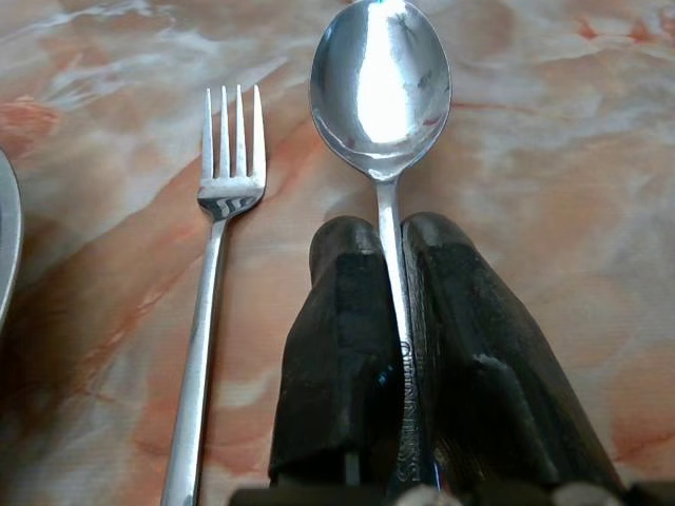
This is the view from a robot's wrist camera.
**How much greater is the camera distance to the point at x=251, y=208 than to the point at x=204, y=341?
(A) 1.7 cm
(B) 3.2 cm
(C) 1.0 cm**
(B)

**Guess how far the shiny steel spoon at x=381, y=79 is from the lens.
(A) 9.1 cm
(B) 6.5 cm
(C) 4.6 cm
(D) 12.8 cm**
(D)

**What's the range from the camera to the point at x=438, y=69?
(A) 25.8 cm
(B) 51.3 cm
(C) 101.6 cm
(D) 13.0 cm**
(D)

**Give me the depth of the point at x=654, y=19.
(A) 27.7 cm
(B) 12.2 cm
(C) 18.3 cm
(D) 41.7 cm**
(C)

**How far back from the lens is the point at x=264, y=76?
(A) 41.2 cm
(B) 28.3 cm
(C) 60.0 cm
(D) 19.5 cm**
(D)

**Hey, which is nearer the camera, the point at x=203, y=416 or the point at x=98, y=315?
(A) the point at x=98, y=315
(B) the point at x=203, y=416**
(B)

